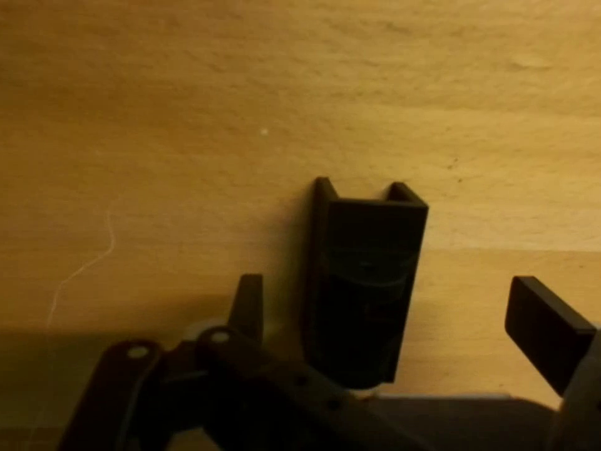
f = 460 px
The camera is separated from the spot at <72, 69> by 16.0 cm.
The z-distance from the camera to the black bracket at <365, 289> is 16.2 cm.
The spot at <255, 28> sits 16.1 cm from the camera.
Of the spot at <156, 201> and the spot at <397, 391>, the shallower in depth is the spot at <156, 201>.
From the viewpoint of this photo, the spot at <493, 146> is 18.6 cm away.
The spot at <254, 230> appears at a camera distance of 18.9 cm.
